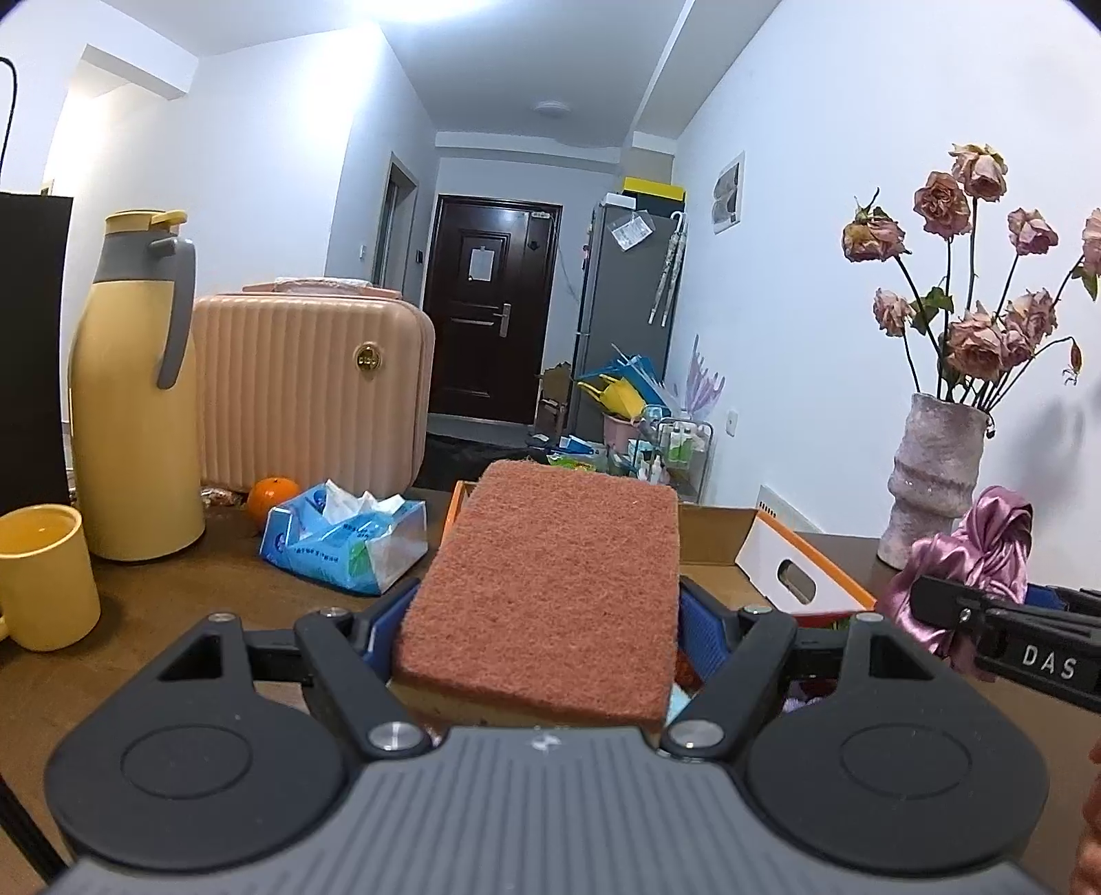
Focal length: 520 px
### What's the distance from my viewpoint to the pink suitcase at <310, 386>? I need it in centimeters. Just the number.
49.2

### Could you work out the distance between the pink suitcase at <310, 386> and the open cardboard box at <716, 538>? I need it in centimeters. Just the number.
46.2

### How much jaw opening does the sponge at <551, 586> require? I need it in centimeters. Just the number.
6.5

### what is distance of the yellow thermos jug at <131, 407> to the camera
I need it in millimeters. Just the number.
320

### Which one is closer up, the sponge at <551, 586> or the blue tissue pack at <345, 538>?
sponge

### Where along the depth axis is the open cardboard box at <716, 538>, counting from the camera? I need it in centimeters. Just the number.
53.7

